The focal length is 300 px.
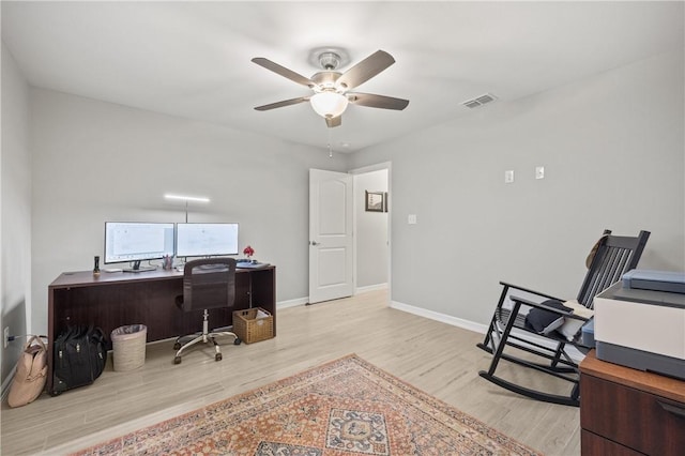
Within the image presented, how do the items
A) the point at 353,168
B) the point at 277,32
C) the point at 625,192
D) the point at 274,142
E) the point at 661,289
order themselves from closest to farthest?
the point at 661,289
the point at 277,32
the point at 625,192
the point at 274,142
the point at 353,168

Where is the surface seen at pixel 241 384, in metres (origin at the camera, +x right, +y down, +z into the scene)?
(-0.72, 1.12, 2.12)

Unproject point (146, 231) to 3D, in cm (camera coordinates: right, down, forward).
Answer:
(-182, 3, 277)

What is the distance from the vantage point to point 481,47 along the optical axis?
2.04 meters

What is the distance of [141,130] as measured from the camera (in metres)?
3.11

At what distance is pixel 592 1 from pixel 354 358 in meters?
2.82

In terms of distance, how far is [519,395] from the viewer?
79.0 inches

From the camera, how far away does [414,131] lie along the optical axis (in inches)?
151

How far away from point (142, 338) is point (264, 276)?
48.4 inches

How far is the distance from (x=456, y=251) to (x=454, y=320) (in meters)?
0.79

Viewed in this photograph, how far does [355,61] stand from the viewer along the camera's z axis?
86.9 inches

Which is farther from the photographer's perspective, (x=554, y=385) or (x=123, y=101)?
(x=123, y=101)

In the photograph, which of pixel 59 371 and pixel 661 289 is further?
pixel 59 371

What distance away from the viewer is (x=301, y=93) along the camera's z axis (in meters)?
2.73

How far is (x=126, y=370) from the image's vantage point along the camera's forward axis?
2.35 m

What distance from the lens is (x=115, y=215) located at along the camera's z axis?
2963mm

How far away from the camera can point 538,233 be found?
275 centimetres

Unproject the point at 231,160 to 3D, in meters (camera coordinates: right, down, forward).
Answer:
(-1.38, -0.85, 3.73)

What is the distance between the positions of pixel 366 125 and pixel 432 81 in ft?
3.93

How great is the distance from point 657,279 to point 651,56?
214 centimetres

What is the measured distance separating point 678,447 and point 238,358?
8.49 ft

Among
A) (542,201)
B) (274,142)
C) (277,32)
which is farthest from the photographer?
(274,142)

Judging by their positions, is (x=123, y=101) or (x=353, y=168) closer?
(x=123, y=101)
